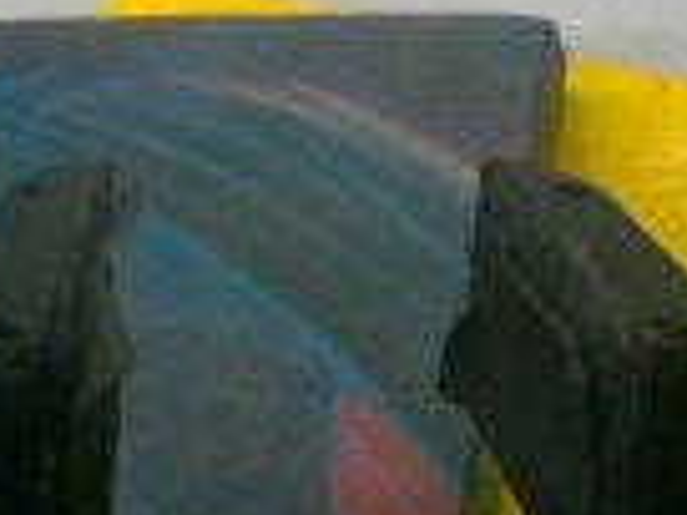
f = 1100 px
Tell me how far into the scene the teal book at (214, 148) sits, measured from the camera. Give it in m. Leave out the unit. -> 0.159
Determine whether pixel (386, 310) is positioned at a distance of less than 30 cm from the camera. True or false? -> true
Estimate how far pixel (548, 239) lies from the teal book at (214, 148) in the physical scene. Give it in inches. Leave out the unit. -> 3.1
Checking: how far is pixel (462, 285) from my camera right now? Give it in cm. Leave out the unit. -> 13.9
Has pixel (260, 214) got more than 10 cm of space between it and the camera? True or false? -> true
